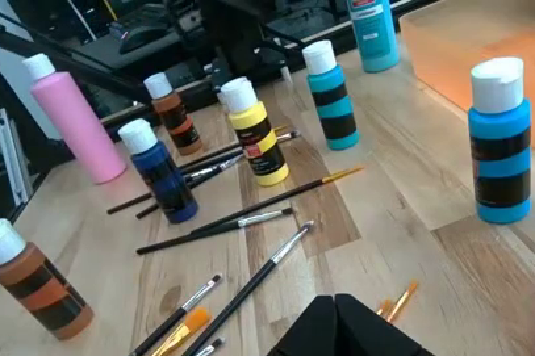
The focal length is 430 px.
To reach the yellow bottle at (247, 112), the hand has to go left.
The white cap at (498, 72) lies roughly 18.8 centimeters from the fingertips.
The distance from the camera to the yellow bottle at (247, 112) is 36.6 centimeters.
Measured in the wrist cam image, the yellow bottle at (247, 112)'s vertical distance from the end effector's aim line is 2.7 centimeters up.
